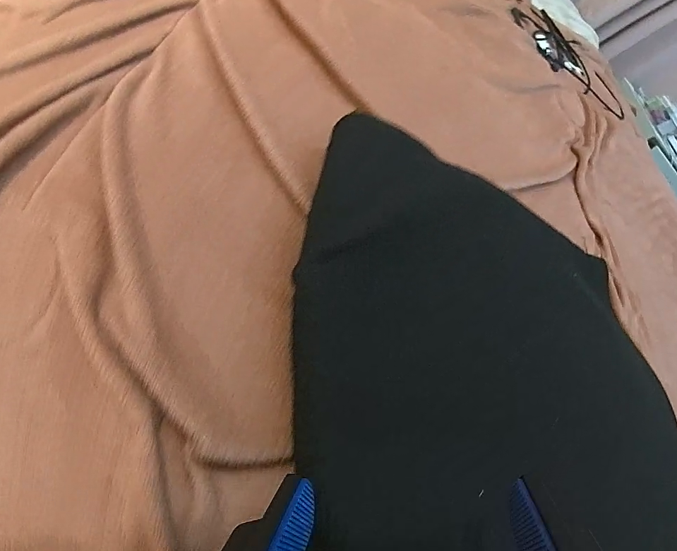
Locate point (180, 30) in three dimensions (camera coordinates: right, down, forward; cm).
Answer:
(-8.8, -13.4, 19.4)

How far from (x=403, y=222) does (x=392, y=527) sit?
0.393 feet

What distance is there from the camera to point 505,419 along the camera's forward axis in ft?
0.511

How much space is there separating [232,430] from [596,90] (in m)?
0.697

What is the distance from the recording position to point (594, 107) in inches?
18.24

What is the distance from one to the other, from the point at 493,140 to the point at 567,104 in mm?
190

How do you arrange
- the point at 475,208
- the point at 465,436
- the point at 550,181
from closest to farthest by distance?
the point at 465,436 < the point at 475,208 < the point at 550,181

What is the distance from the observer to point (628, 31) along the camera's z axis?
3.494 feet

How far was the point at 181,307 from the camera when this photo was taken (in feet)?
0.464

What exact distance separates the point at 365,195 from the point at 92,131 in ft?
0.396

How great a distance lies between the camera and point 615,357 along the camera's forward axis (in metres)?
0.199

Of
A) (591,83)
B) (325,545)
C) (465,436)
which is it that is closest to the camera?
(325,545)

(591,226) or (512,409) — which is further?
(591,226)

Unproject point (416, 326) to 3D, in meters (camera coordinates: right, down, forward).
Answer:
(0.030, 0.019, 0.162)

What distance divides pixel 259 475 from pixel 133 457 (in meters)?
0.044

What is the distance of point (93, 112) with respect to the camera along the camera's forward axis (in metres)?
0.156

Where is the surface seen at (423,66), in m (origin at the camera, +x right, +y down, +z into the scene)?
(0.054, -0.154, 0.285)

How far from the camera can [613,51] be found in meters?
1.153

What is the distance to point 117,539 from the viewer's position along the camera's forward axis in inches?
3.82

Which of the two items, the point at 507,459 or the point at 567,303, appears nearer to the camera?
the point at 507,459

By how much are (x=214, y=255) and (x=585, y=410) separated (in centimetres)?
17.8

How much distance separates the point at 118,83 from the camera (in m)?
0.168

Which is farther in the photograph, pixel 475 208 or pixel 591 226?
pixel 591 226
